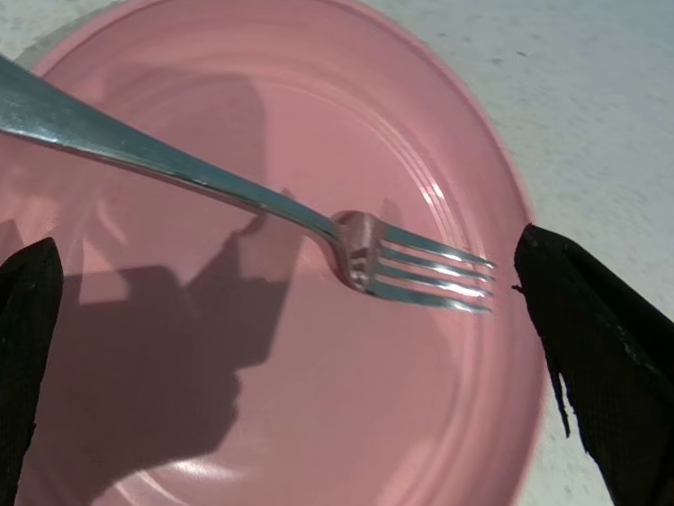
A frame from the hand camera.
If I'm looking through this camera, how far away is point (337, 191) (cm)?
~19.4 centimetres
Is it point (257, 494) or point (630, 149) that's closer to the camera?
point (257, 494)
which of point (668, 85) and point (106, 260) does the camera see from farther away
point (668, 85)
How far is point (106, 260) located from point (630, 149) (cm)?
~26.4 centimetres
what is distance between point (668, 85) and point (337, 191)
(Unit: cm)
~23.0 centimetres
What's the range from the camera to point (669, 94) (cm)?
~33.6 centimetres
